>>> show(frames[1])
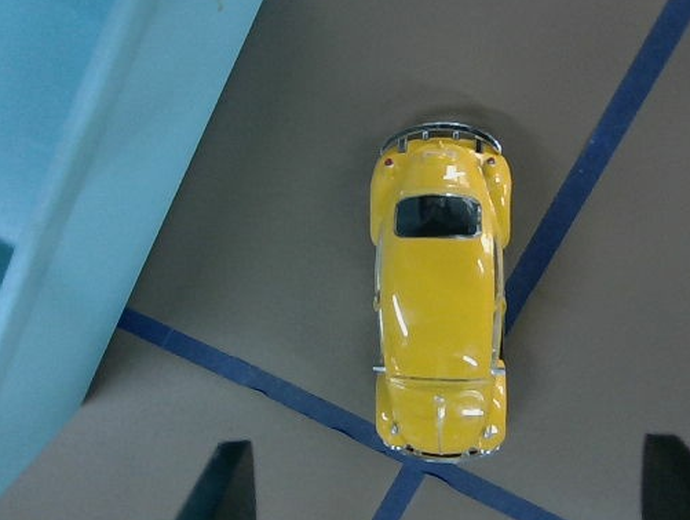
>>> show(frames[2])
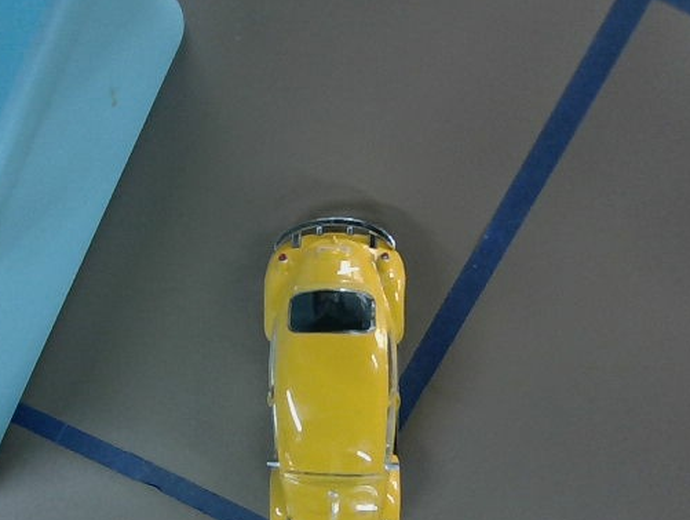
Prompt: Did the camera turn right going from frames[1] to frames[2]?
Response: yes

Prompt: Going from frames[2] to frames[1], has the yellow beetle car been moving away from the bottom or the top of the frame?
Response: the bottom

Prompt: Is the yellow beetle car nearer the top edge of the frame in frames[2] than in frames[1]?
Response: no

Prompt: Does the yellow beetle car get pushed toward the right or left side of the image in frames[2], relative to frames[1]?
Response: left

